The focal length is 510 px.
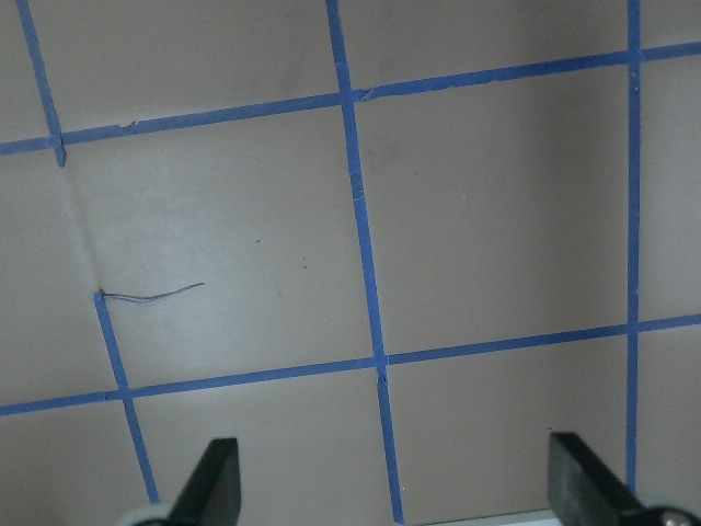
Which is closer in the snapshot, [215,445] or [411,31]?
[215,445]

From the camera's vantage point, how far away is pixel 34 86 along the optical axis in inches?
16.39

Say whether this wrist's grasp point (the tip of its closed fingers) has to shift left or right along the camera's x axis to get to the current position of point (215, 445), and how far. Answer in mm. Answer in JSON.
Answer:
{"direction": "left", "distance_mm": 49}

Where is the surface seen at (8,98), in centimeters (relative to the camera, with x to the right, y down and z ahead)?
(-28.5, -13.6, 41.8)

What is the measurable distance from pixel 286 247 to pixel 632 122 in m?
0.31

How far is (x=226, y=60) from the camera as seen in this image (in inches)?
16.26

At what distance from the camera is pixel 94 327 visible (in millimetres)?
470

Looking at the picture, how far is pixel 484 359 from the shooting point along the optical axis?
48.4 cm

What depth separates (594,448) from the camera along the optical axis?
510 millimetres

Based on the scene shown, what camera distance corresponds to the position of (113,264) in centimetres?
45.5

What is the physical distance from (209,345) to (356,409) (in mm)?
153

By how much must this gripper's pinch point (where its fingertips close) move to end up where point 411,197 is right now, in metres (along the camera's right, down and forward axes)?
(0.039, -0.114, 0.283)

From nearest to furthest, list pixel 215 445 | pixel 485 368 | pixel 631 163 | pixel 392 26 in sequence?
1. pixel 215 445
2. pixel 392 26
3. pixel 631 163
4. pixel 485 368

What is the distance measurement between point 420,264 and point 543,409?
19.3 centimetres

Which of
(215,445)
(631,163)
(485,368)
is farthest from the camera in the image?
(485,368)

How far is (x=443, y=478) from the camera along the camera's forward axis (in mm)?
517

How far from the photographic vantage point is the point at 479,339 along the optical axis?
0.48 m

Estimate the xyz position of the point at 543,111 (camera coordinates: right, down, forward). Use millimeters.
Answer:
(160, -127, 426)

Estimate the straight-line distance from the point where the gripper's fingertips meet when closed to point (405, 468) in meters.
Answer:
0.39

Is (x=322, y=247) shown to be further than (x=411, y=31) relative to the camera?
Yes

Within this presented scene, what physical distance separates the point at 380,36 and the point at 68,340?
388 millimetres

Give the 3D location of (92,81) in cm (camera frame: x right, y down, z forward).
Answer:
(-21.3, -14.9, 41.6)

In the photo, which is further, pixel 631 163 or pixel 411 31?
pixel 631 163

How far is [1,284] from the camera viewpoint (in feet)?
1.50

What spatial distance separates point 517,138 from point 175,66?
0.29 m

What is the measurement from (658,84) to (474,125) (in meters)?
0.15

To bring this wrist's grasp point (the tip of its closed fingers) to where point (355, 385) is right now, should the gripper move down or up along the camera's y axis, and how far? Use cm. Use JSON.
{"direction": "down", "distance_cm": 6.0}
